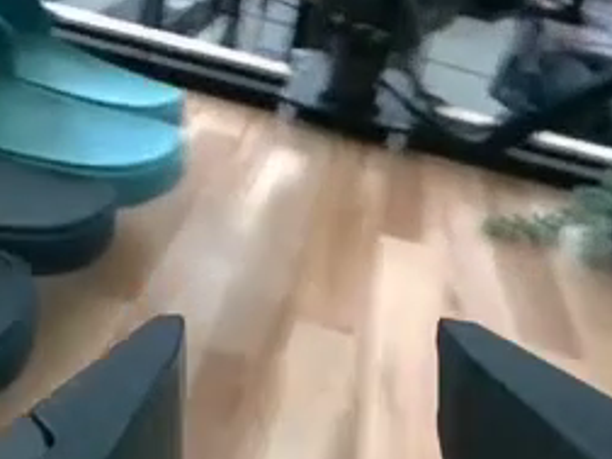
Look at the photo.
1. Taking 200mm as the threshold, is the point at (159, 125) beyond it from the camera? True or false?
true
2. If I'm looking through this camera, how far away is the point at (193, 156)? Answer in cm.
64cm
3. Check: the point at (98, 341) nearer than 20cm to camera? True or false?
false
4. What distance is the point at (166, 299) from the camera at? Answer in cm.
45cm
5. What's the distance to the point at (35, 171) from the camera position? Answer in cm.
38cm
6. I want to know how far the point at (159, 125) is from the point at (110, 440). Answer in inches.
16in
